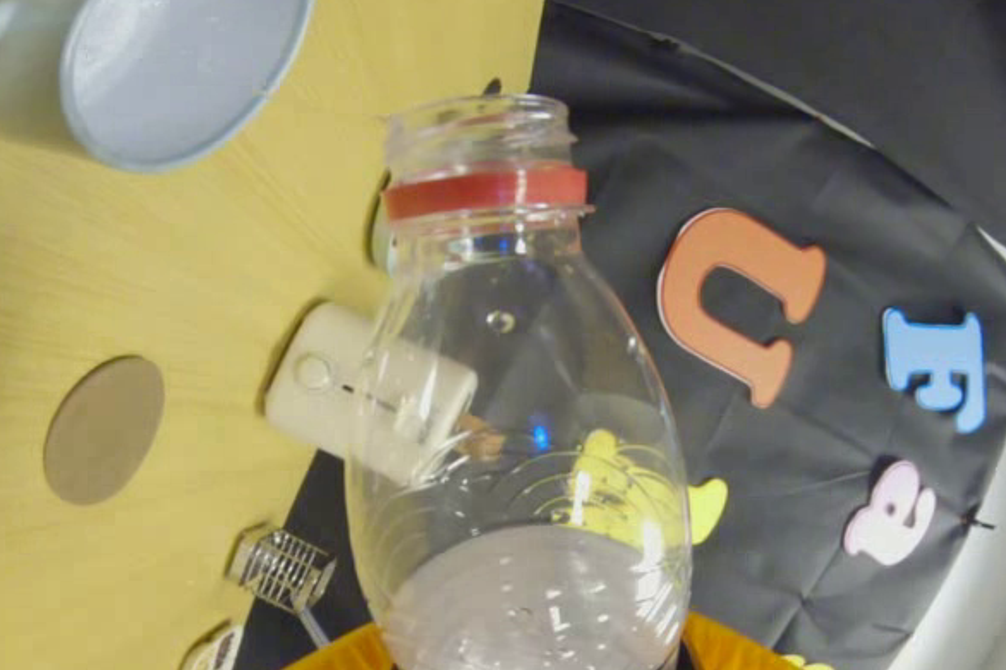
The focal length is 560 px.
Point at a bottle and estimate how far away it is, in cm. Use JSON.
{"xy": [515, 475], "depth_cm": 8.2}
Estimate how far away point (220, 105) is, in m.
0.147
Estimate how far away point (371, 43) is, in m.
0.338
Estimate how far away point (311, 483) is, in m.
0.755
